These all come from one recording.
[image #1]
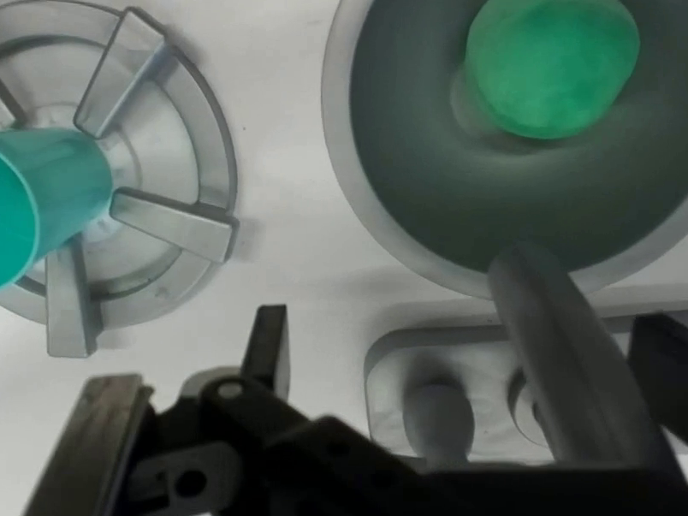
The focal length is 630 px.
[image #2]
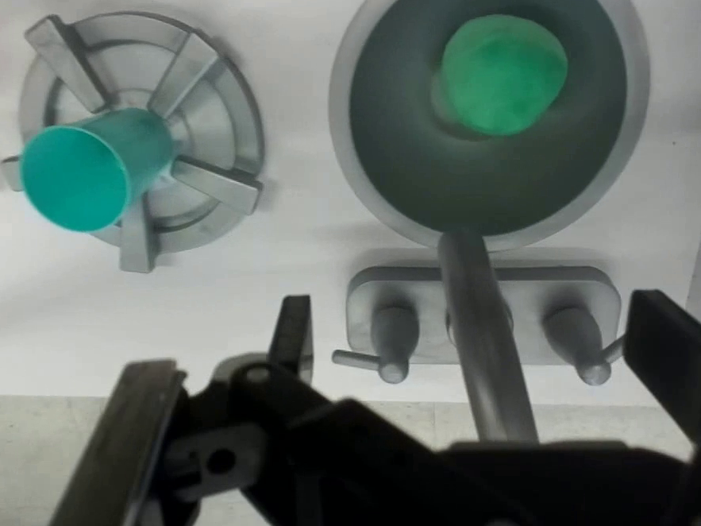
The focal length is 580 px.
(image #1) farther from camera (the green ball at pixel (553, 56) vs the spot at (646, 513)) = the green ball at pixel (553, 56)
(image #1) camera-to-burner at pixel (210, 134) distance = 0.257 m
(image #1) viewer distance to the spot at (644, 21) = 0.272 m
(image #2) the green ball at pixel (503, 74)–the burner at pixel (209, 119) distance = 0.169 m
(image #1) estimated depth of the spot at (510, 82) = 0.277 m
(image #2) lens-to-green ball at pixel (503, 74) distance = 0.332 m
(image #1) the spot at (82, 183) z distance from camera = 0.224 m
